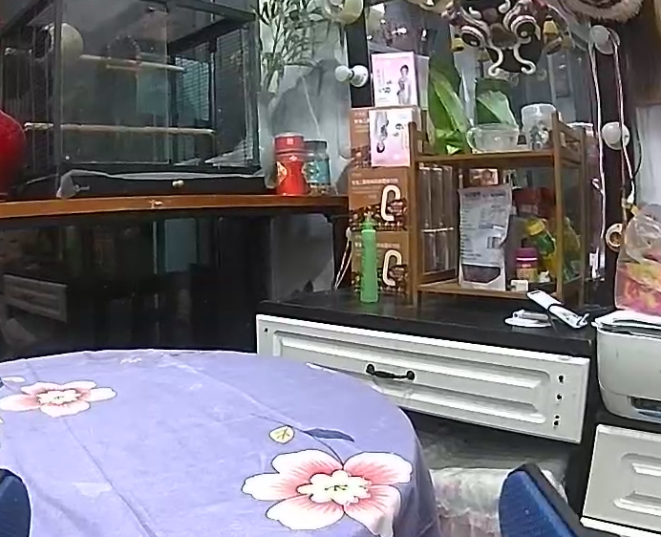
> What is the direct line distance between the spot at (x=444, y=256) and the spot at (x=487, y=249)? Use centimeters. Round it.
19
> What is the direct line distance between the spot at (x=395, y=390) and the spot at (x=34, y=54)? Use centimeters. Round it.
114
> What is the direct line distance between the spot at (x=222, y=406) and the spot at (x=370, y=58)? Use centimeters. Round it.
117
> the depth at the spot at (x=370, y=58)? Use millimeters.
1570
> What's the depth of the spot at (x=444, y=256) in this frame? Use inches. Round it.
56
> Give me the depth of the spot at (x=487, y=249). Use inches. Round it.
49
